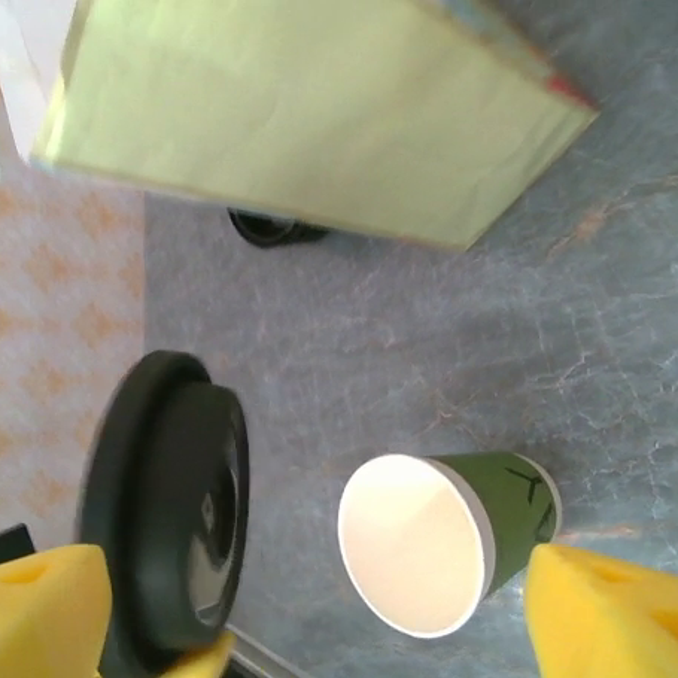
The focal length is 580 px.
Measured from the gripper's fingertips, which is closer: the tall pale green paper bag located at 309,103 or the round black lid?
round black lid
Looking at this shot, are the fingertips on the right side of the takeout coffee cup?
no
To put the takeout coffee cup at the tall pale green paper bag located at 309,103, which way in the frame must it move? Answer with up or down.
up
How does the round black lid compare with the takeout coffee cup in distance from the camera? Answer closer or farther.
closer
